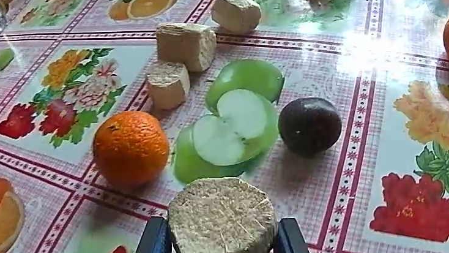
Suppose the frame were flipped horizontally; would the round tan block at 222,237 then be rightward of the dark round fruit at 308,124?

Yes

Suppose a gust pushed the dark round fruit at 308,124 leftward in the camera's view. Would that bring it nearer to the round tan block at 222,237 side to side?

Yes

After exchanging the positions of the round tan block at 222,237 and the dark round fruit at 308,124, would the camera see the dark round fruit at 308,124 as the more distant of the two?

No

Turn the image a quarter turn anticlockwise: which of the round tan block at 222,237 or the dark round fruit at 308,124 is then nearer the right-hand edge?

The round tan block

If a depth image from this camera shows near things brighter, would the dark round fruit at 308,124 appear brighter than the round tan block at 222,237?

No

